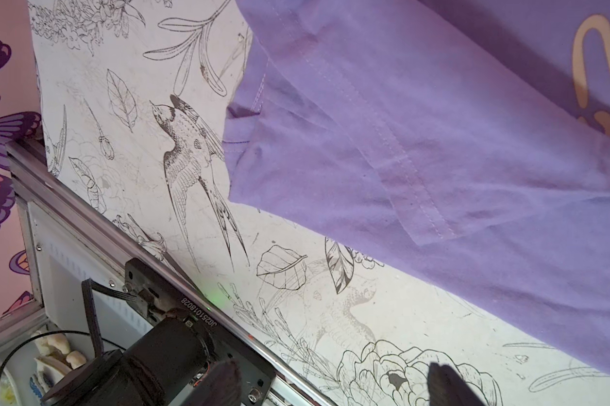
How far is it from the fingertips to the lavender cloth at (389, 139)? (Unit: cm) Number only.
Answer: 13
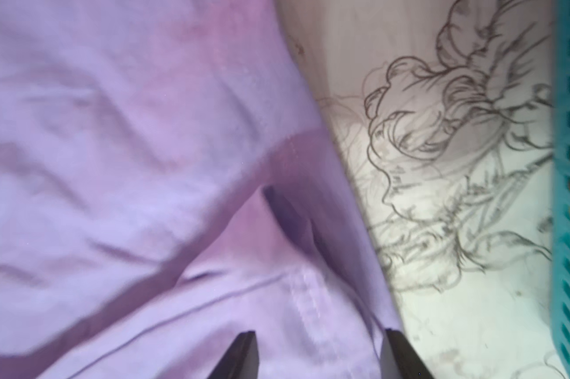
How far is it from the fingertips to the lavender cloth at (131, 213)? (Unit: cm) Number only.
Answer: 9
